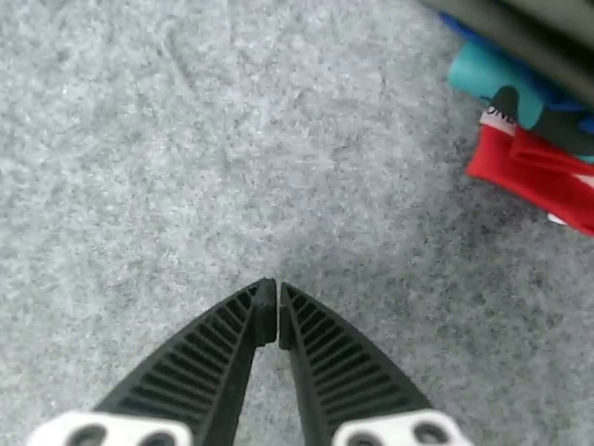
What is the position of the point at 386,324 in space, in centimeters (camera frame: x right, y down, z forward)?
(3.0, 3.4, 13.5)

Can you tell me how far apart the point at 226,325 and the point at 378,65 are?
98 mm

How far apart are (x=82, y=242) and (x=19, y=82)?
0.205 ft

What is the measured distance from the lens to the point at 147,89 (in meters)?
0.15

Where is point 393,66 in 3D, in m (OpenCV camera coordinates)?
(0.034, -0.051, 0.143)

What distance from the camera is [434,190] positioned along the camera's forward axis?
5.44 inches

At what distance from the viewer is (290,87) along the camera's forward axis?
5.68 inches

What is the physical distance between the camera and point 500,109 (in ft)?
0.39

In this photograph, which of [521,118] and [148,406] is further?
[521,118]

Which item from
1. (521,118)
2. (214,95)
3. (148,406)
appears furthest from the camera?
(214,95)

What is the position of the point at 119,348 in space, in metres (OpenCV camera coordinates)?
(-0.057, 0.043, 0.140)

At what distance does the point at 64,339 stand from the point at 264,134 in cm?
9.6

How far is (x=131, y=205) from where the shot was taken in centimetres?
14.4

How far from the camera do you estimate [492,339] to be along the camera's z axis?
0.13 meters

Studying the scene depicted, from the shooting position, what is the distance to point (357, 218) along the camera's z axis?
0.455 ft

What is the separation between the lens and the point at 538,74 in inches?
4.21

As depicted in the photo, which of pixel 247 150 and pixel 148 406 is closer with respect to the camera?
pixel 148 406

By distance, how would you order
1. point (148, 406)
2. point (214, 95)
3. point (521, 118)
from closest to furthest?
1. point (148, 406)
2. point (521, 118)
3. point (214, 95)

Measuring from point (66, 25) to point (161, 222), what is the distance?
0.261 feet

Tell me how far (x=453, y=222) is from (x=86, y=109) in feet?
0.43

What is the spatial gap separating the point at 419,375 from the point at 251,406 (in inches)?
2.14

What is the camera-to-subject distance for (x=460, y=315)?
13.4 cm
